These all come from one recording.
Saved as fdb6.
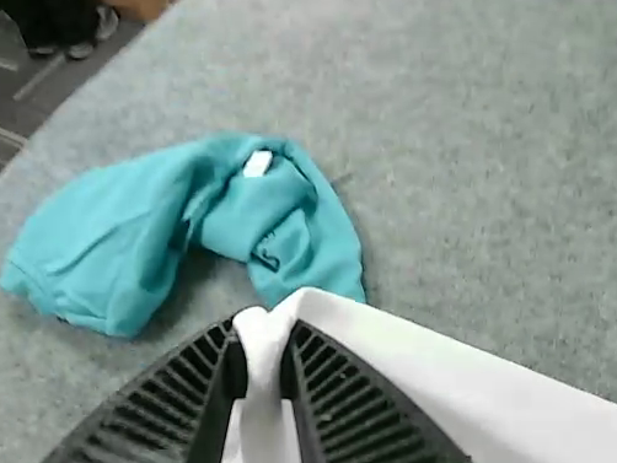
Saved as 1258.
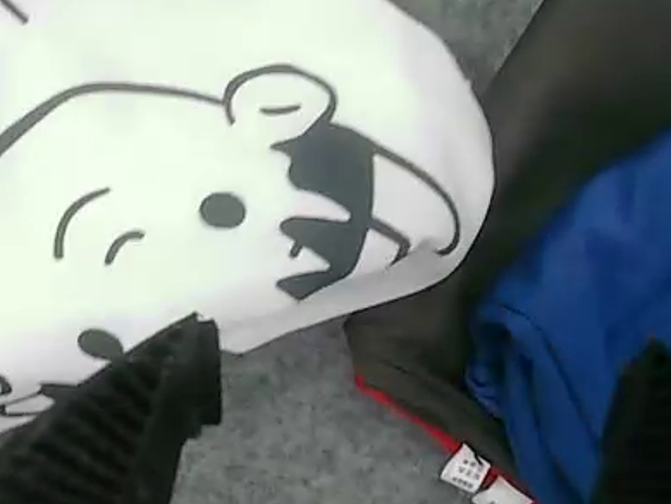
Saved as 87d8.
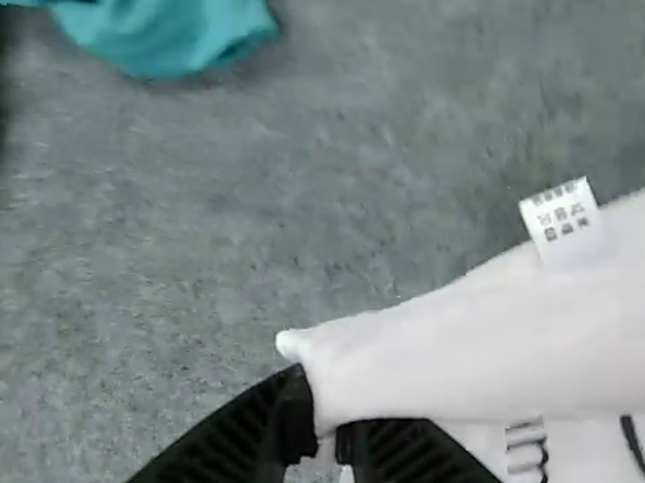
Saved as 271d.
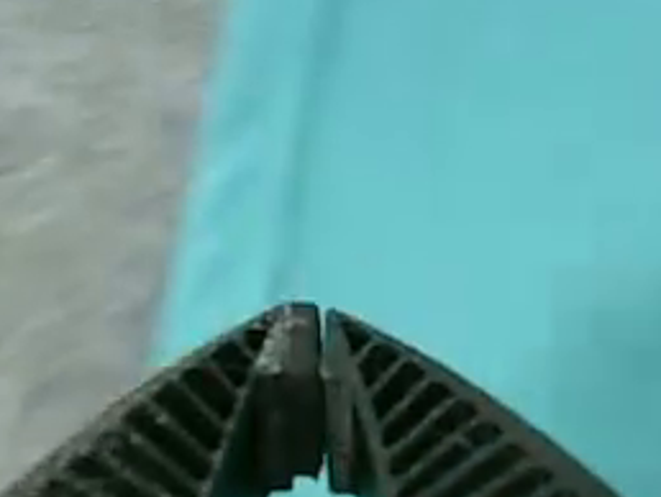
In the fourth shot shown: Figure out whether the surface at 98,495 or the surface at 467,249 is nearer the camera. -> the surface at 98,495
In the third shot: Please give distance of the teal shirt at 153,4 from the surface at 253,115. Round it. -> 4 cm
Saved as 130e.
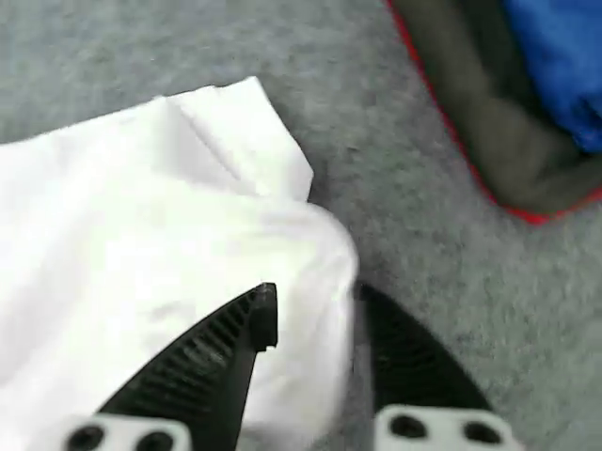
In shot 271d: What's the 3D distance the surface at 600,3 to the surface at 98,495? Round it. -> 15 cm
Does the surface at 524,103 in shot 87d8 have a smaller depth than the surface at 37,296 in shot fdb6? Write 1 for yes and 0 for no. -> 1
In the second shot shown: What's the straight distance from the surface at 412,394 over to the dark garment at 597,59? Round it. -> 11 cm
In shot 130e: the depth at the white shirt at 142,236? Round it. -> 18 cm
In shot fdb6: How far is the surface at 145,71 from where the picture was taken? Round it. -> 47 cm
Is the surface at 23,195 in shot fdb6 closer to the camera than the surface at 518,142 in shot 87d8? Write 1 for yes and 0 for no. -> 0
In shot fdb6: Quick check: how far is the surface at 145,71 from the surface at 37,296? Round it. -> 23 cm
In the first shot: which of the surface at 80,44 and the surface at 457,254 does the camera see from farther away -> the surface at 80,44
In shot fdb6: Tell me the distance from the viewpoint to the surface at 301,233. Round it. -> 31 cm
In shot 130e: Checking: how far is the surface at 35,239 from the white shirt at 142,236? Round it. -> 4 cm
